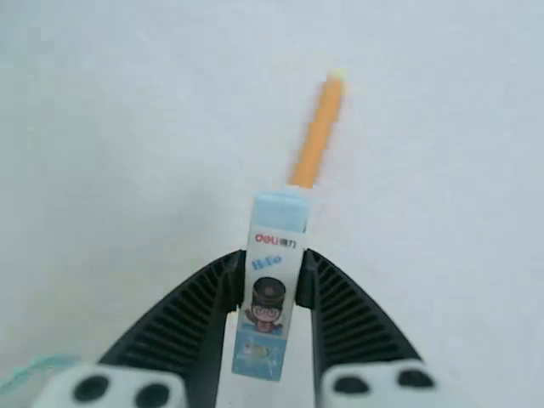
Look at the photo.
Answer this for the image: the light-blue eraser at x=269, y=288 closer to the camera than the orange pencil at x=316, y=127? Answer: Yes.
